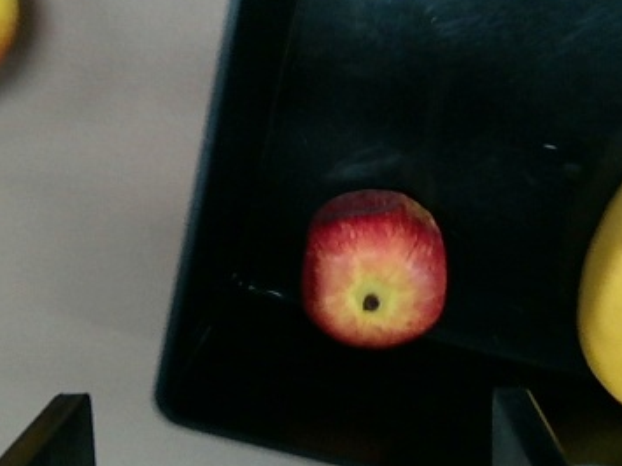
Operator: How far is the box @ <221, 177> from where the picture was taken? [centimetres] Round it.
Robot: Around 27 cm.
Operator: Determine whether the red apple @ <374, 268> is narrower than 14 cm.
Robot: Yep.
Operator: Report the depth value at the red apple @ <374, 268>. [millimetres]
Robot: Around 286 mm.
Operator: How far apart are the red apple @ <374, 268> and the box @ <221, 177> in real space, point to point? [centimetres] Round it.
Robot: Around 7 cm.
